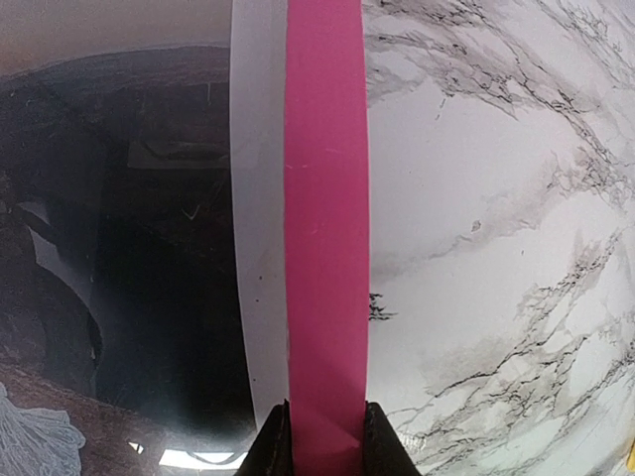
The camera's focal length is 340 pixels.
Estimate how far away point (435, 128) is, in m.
0.131
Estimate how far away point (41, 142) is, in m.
0.087
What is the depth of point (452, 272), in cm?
13.2
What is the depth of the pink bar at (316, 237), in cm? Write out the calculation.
Real span ~ 1.9 cm
Endpoints: (285, 237), (368, 237)
Apparent span = 368 - 285 = 83 px
Depth = focal length * real span / apparent span = 340 * 1.9 / 83 = 7.8 cm
